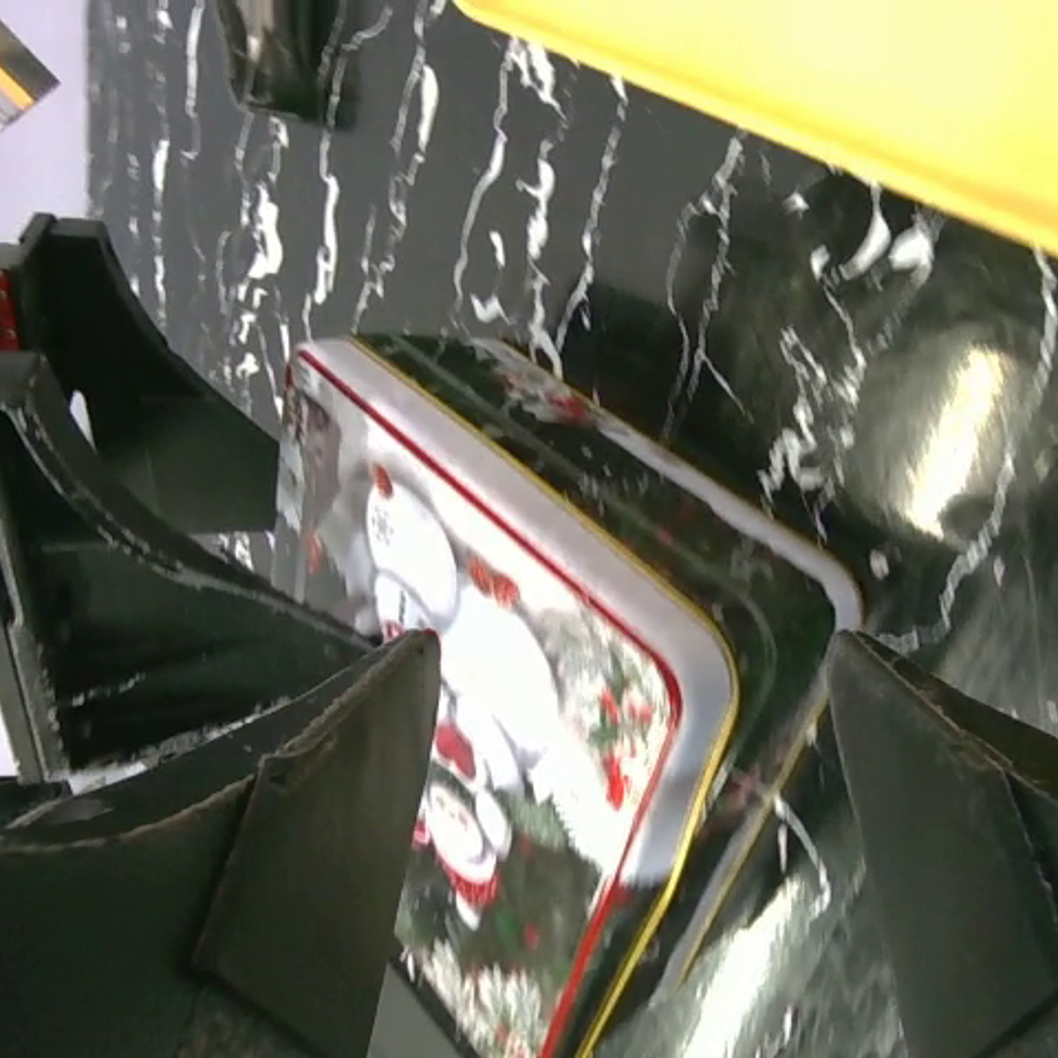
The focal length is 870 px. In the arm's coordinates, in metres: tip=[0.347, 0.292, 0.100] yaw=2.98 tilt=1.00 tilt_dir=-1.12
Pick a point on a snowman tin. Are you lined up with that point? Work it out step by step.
Snowman tin: at (635, 627)
Spot straight below the gripper: (788, 607)
Offset right in the picture ≈ -0.015 m
Offset up in the picture ≈ 0.000 m
Picture right, in the arm's axes = (cos(yaw), sin(yaw)) = (cos(2.98), sin(2.98)) = (-0.987, 0.161)
Picture up, in the arm's axes = (-sin(yaw), cos(yaw)) = (-0.161, -0.987)
Move = offset right * picture right + offset up * picture up = -0.015 * (-0.987, 0.161) + 0.000 * (-0.161, -0.987) = (0.015, -0.002) m
Goal = tip + move = (0.347, 0.292) + (0.015, -0.002) = (0.362, 0.290) m
Length of the move = sqrt(0.015^2 + (-0.002)^2) = 0.015 m
Lined up (within 0.02 m)? 0.015 < 0.02, so yes
